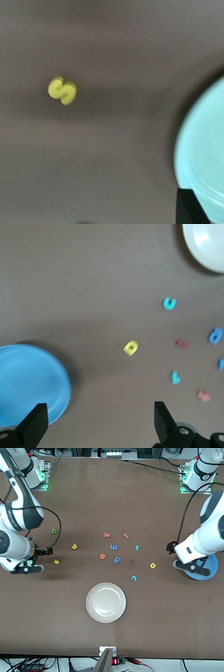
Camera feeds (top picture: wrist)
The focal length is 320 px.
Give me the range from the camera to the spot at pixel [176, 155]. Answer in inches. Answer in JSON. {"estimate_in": 11.8}
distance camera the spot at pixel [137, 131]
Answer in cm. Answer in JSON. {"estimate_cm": 31.8}
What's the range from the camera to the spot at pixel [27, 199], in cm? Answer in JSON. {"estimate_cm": 35.5}
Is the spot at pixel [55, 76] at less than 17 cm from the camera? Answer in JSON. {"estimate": false}
